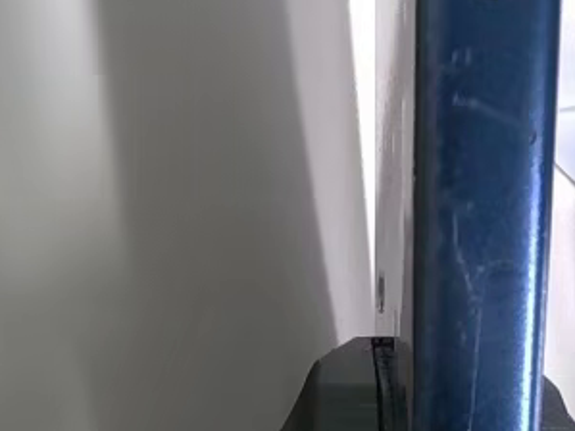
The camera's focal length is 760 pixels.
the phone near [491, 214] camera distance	2 in
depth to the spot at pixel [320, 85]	5 in
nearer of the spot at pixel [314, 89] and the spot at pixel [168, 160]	the spot at pixel [168, 160]
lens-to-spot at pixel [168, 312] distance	4 in
